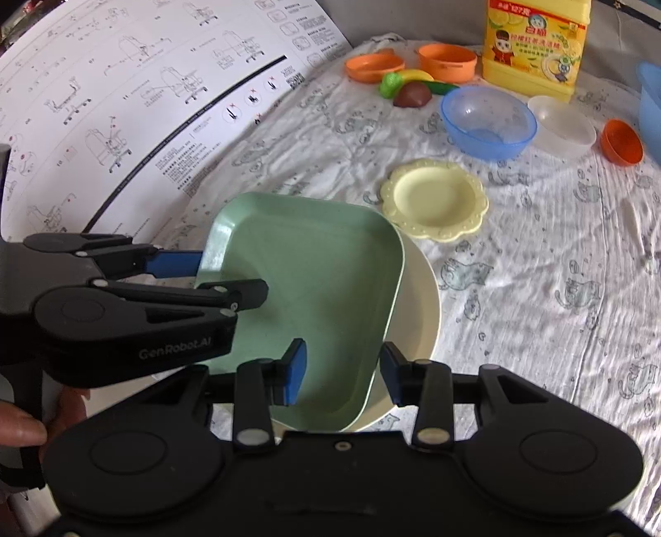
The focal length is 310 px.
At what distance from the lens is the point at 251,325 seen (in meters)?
0.182

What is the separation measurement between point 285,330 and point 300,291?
1.11 inches

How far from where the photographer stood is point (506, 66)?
31.9 cm

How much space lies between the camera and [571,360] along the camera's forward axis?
0.580 feet

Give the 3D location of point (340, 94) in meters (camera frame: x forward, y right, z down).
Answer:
(0.391, -0.002, -0.257)

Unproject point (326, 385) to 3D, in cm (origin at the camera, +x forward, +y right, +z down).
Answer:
(15.2, -0.8, 5.8)

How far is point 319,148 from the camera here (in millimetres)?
336

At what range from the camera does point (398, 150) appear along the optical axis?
1.007ft

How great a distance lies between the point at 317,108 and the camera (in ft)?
1.264

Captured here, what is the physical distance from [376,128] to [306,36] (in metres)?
0.364

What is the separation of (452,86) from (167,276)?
401 mm

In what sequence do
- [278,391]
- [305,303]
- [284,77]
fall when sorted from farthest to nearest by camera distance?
1. [284,77]
2. [305,303]
3. [278,391]

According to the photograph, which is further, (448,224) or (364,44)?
(364,44)

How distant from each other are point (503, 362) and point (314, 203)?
0.558ft

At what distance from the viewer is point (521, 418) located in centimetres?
5.6

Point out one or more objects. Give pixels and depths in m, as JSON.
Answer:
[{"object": "yellow scalloped plate", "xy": [434, 200], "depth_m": 0.268}, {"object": "cream round plate", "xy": [426, 314], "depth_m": 0.198}, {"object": "green square plate", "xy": [322, 269], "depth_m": 0.192}]

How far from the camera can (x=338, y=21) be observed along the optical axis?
53.1 cm

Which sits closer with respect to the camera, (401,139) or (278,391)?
(278,391)
